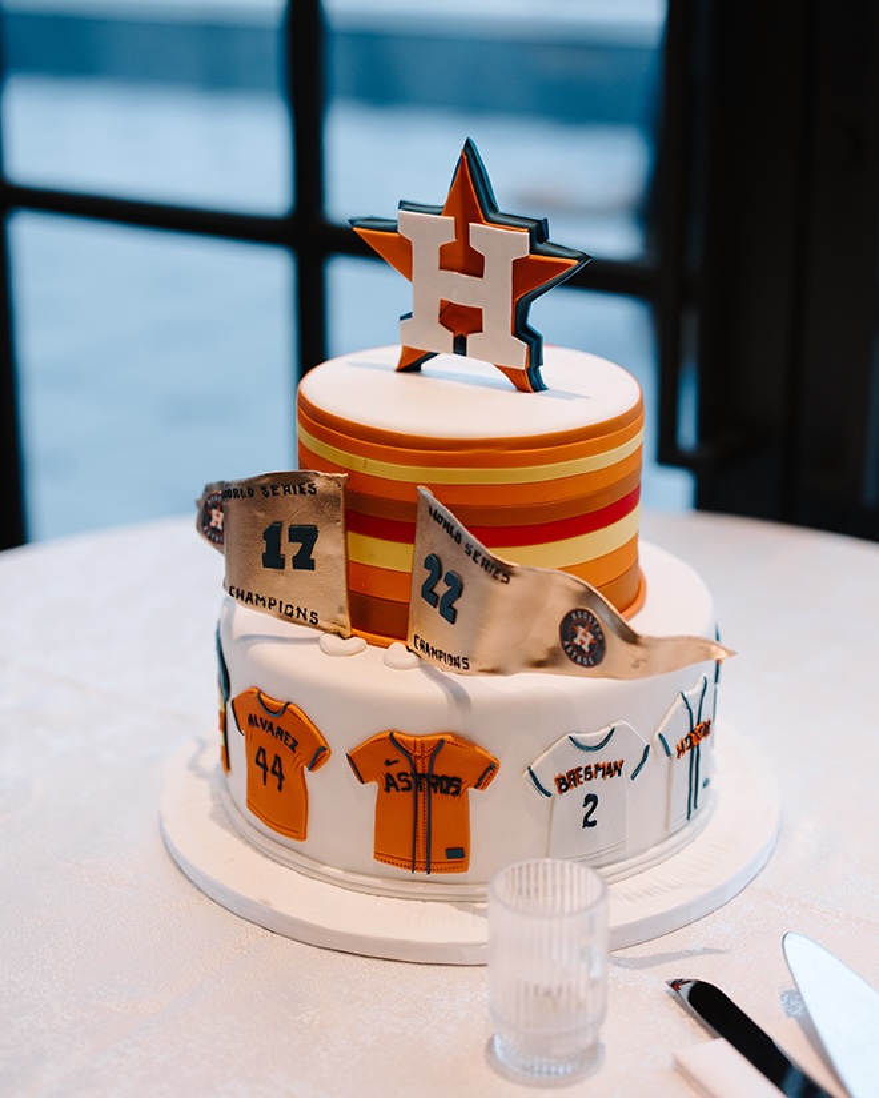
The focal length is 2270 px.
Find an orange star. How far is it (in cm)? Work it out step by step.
Position in the image: (472, 264)
Endpoints: (410, 203), (544, 387)
Size in pixels = √((544 - 410)² + (387 - 203)²) = 228 px
Real size ≈ 9.6 cm
Distance from the camera = focal length · real size / size in pixels = 2270 · 9.6 / 228 = 95.6 cm
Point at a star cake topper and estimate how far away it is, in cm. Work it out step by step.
Position in the image: (473, 275)
Endpoints: (430, 205), (532, 389)
Size in pixels = √((532 - 430)² + (389 - 205)²) = 210 px
Real size ≈ 8.9 cm
Distance from the camera = focal length · real size / size in pixels = 2270 · 8.9 / 210 = 96.2 cm
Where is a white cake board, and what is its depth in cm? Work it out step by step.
Position in the image: (458, 920)
Endpoints: (192, 877), (762, 866)
Size in pixels = √((762 - 192)² + (877 - 866)²) = 570 px
Real size ≈ 23.5 cm
Distance from the camera = focal length · real size / size in pixels = 2270 · 23.5 / 570 = 93.6 cm
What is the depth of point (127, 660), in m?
1.140
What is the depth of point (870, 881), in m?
0.939
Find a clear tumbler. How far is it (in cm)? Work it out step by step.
Position in the image: (548, 968)
Endpoints: (548, 858), (548, 1077)
Size in pixels = 1077 - 858 = 219 px
Real size ≈ 7.9 cm
Distance from the camera = focal length · real size / size in pixels = 2270 · 7.9 / 219 = 81.9 cm
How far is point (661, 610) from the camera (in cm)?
98.4
